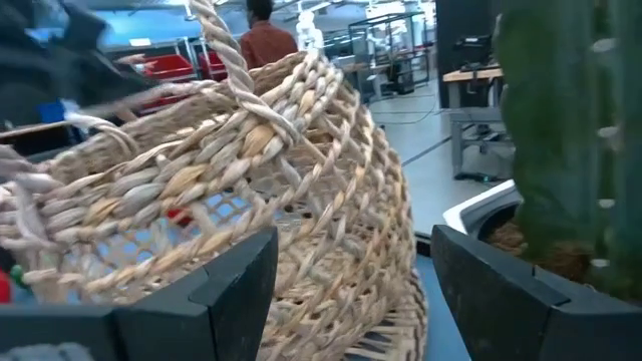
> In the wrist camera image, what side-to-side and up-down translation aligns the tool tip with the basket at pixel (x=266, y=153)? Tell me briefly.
0.038 metres left and 0.013 metres up.
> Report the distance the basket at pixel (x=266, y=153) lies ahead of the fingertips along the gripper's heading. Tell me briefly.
Estimated 0.056 metres.
